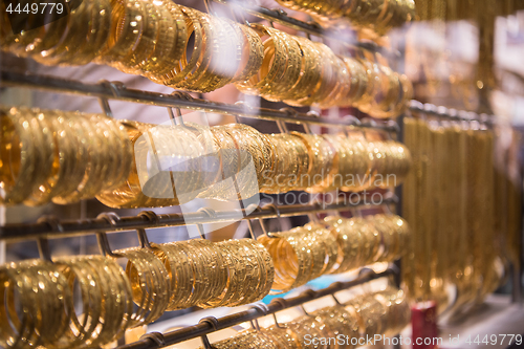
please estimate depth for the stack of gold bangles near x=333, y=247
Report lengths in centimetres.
114.2
